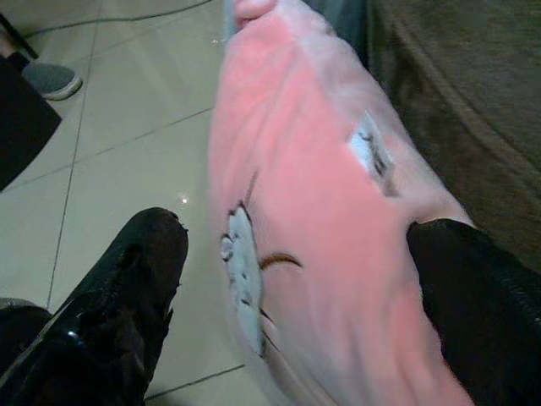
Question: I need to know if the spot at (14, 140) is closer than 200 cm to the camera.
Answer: Yes.

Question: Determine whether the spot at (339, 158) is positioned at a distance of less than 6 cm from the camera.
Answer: No.

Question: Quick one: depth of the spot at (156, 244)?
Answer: 8.0 cm.

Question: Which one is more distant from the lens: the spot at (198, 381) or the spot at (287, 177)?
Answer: The spot at (198, 381).

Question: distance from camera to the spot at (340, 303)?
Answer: 10.1 cm.

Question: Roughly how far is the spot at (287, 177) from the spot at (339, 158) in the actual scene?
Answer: 2.2 cm.

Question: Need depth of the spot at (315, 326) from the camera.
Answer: 11.1 cm.

